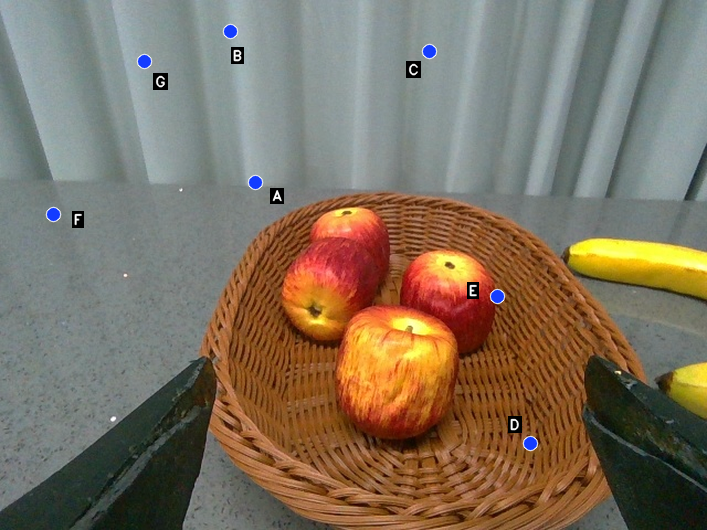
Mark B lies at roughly 22.4 inches from the camera.
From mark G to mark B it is 4.9 inches.
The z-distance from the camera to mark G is 23.0 inches.
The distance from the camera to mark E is 14.6 inches.
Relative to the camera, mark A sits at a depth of 26.3 inches.
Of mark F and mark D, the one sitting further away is mark F.
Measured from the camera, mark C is 23.2 inches away.
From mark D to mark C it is 20.4 inches.
